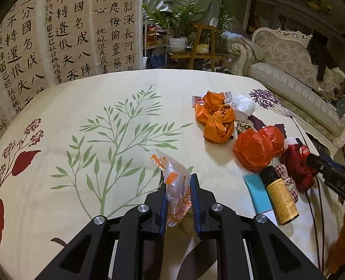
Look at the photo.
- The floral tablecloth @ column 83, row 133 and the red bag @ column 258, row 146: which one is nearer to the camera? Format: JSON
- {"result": "red bag"}
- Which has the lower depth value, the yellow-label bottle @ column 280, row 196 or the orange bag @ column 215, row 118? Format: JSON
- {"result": "yellow-label bottle"}
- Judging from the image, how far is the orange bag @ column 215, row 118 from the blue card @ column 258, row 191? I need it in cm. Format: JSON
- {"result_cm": 10.0}
